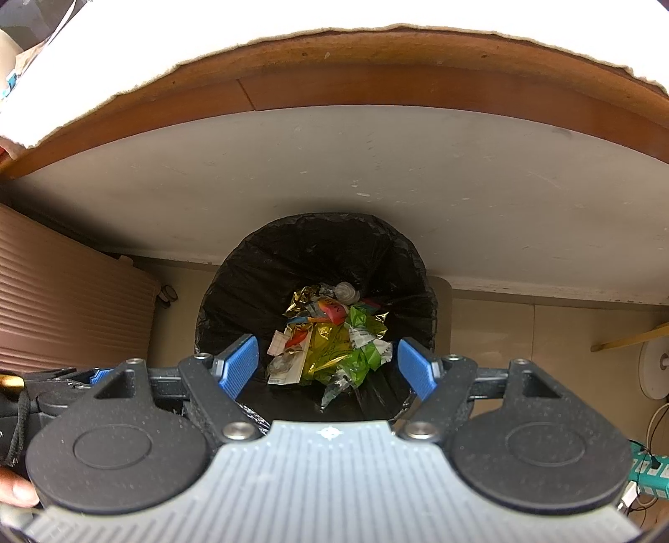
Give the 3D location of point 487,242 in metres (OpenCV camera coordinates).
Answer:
(0.222, -0.034, 0.403)

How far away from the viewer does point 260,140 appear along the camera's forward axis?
0.268 m

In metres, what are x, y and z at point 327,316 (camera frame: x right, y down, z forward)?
(-0.005, 0.073, 0.451)

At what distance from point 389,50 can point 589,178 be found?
9.15 inches

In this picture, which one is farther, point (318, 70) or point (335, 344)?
point (335, 344)

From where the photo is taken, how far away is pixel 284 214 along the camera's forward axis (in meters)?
0.430

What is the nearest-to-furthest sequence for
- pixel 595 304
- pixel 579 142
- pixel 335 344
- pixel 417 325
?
1. pixel 579 142
2. pixel 417 325
3. pixel 335 344
4. pixel 595 304

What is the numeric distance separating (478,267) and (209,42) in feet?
1.689

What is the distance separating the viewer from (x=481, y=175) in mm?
260

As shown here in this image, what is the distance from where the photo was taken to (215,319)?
1.300 ft

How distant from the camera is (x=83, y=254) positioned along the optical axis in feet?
1.746

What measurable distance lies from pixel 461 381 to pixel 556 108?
0.170m

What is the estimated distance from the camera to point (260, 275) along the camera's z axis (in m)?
0.431

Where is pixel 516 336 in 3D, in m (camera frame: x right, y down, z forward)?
(0.443, 0.166, 0.637)

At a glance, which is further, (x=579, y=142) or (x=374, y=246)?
(x=374, y=246)

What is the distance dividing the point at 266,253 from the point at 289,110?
217 mm

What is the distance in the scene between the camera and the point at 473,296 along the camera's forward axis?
0.662 m

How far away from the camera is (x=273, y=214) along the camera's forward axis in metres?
0.436

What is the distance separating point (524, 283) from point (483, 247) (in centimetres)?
20.5

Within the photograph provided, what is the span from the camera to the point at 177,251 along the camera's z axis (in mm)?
724

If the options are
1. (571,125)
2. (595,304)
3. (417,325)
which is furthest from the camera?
(595,304)

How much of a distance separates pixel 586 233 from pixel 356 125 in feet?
1.080

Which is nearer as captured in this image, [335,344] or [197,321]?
[197,321]
